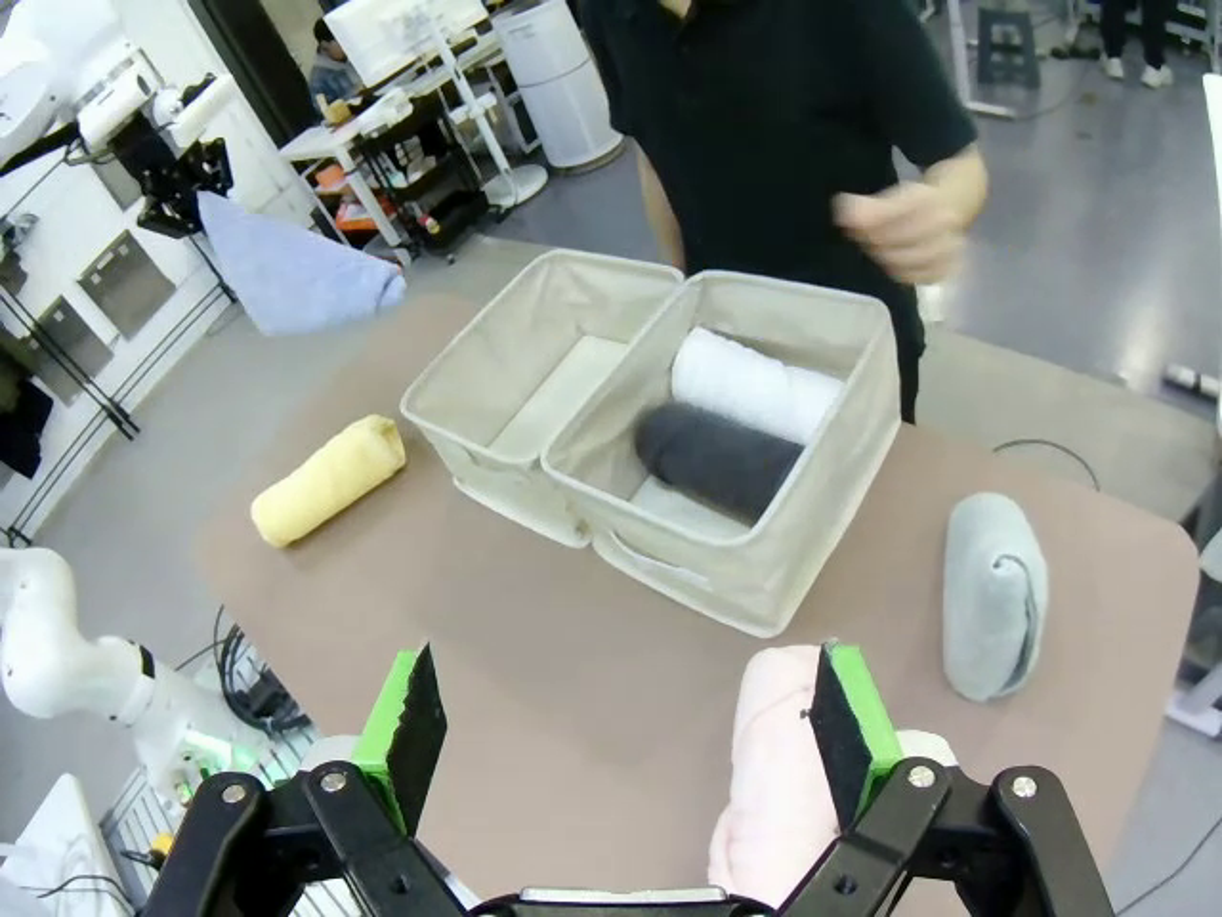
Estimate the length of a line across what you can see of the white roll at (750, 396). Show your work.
Physical size ≈ 6.9 cm
Endpoints: (741, 422), (765, 357)
Size in pixels = √((765 − 741)² + (422 − 357)²) = 69 px
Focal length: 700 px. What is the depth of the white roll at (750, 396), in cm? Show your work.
Distance = focal length × physical size / size in pixels = 700 × 6.9 / 69 = 70.0 cm
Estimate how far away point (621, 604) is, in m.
0.646
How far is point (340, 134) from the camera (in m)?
2.657
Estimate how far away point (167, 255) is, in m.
3.400
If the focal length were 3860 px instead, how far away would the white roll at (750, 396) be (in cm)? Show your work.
Distance = focal length × physical size / size in pixels = 3860 × 6.9 / 69 = 386.0 cm
